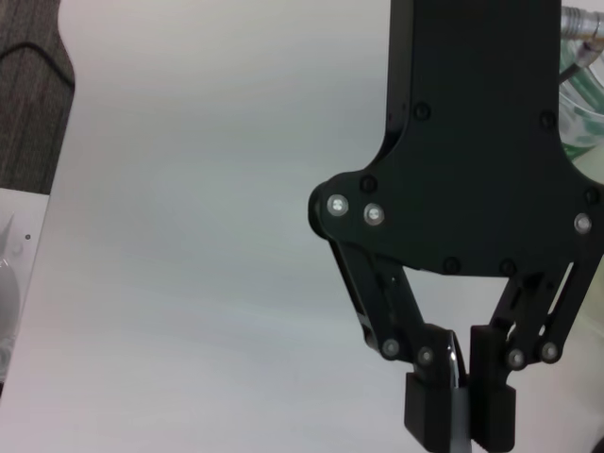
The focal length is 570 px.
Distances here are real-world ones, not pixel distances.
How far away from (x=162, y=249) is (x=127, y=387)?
0.087 metres

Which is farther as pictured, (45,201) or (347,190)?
(45,201)

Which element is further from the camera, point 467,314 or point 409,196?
point 467,314

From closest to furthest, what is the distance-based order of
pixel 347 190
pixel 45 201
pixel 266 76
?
pixel 347 190 < pixel 266 76 < pixel 45 201

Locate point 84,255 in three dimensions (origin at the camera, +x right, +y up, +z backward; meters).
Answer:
(-0.143, -0.017, -0.368)

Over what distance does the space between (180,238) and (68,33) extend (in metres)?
0.167

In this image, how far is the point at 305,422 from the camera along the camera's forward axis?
356mm

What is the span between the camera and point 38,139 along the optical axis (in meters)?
1.212

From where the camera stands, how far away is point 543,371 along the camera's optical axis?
375 mm

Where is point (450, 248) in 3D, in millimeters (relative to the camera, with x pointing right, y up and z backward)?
(40, -6, -161)

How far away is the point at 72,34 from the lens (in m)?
0.401

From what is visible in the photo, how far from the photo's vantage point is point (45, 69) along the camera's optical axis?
4.094 feet

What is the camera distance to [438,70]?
15.6cm

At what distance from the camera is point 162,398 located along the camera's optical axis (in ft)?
1.157

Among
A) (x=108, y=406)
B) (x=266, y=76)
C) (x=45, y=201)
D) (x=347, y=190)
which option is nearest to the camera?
(x=347, y=190)

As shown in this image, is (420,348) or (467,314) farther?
(467,314)

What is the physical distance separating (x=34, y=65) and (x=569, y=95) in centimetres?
122.7

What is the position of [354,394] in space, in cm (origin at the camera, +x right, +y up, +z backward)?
(2.9, -10.5, -36.2)

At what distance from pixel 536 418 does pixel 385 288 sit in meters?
0.260

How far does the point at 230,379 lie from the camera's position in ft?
1.174

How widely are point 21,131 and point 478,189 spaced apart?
4.109 ft

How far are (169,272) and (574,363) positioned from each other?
27.1 centimetres

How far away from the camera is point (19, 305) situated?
0.839 meters
